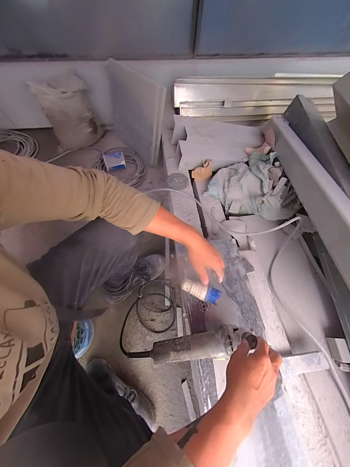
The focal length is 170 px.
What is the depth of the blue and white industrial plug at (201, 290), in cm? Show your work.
Endpoints: (181, 283), (219, 299)
Actual size ≈ 12.5 cm
Size in the image = √((219 - 181)² + (299 - 283)²) = 41 px
Distance = focal length × actual size / size in the image = 170 × 12.5 / 41 = 51.8 cm
